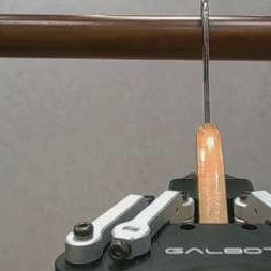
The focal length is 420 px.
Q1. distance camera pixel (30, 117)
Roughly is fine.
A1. 1.00 m

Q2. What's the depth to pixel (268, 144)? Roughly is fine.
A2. 1.13 m

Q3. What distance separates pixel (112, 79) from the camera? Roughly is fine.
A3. 1.02 m

